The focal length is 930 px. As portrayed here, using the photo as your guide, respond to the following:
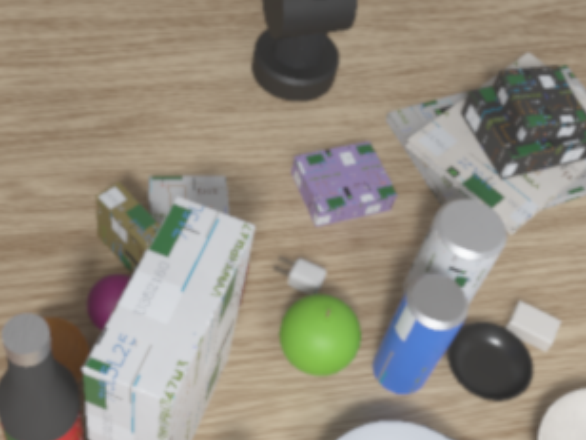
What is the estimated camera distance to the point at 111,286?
819mm

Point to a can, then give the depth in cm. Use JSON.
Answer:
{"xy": [461, 244], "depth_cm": 82.2}

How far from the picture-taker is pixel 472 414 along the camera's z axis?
0.86 metres

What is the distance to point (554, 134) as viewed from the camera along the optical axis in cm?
98.9

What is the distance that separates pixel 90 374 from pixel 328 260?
384 millimetres

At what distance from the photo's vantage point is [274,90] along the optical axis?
1047 millimetres

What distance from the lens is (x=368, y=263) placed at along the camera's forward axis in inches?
37.21

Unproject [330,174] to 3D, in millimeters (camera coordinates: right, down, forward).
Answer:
(38, -47, 969)

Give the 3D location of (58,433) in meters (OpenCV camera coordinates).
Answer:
(-0.171, 0.155, 0.661)

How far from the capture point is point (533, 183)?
1.01 m

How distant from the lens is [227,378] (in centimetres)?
84.6

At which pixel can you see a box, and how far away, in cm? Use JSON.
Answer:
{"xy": [124, 225], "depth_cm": 84.5}

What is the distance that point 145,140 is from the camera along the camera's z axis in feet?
3.27
